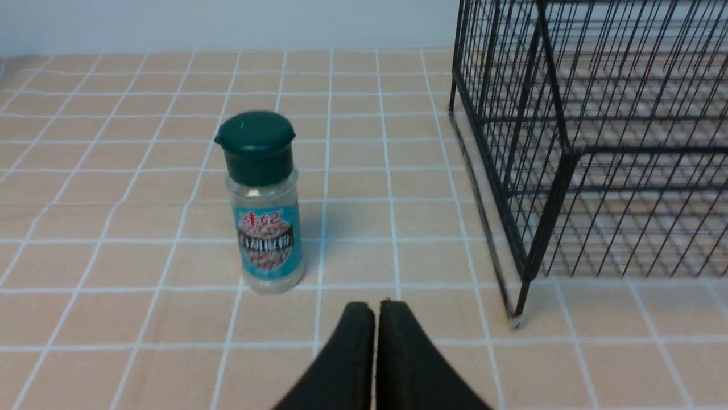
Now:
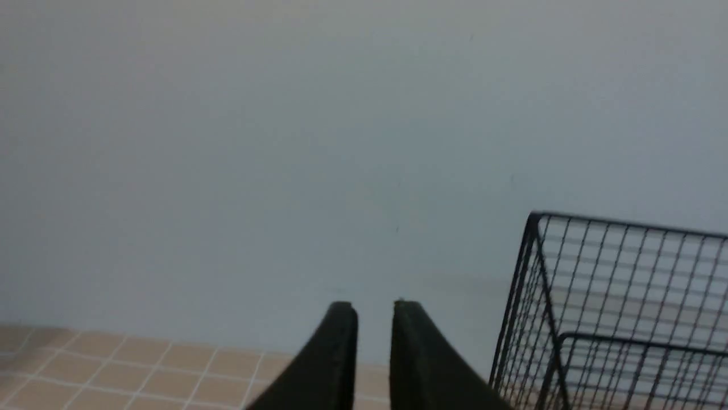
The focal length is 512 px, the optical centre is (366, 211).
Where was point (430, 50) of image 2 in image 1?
out of view
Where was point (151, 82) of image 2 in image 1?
out of view
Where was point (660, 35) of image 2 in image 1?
out of view
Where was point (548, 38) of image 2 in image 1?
out of view
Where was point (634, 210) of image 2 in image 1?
out of view
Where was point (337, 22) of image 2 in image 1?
out of view
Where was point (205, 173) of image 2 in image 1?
out of view
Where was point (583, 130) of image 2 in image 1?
out of view
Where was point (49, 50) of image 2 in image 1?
out of view
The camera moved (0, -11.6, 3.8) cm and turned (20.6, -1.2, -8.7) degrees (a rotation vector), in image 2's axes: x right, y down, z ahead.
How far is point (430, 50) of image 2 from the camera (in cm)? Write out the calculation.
In image 1: out of view, so can't triangulate
Depth ≈ 40.0 cm
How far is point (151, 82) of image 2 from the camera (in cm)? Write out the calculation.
In image 1: out of view, so can't triangulate
Depth ≈ 42.1 cm
